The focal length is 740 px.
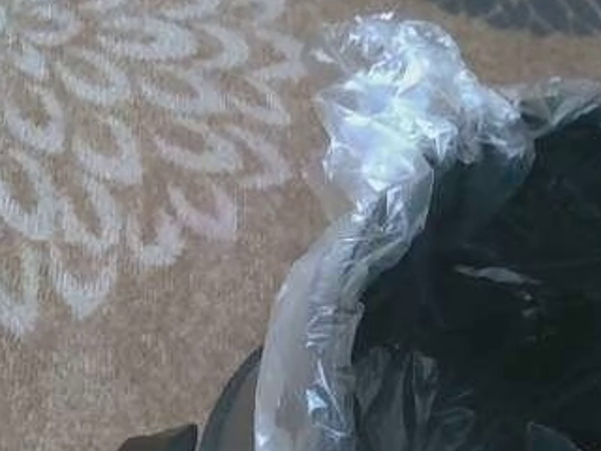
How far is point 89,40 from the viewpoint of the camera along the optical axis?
20.37 inches

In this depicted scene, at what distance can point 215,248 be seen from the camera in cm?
47.5

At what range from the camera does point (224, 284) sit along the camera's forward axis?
1.531 ft

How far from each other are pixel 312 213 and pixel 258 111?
0.275 feet

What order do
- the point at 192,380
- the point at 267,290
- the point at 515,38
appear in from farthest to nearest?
1. the point at 515,38
2. the point at 267,290
3. the point at 192,380

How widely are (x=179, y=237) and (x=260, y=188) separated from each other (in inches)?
2.61

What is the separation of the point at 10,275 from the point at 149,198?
96 mm

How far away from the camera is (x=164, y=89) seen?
51.6 centimetres

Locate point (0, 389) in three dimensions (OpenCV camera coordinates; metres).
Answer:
(-0.165, 0.091, 0.409)

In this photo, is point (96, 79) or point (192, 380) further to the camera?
point (96, 79)

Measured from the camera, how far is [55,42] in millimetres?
511

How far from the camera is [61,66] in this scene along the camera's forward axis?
504 mm

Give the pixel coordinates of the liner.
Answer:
(369, 166)

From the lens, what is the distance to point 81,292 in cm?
44.3

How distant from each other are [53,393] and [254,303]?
129 millimetres

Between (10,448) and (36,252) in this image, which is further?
(36,252)

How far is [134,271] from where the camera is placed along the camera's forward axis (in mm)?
456

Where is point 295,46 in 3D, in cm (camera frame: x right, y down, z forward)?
(-0.3, -13.3, 56.0)
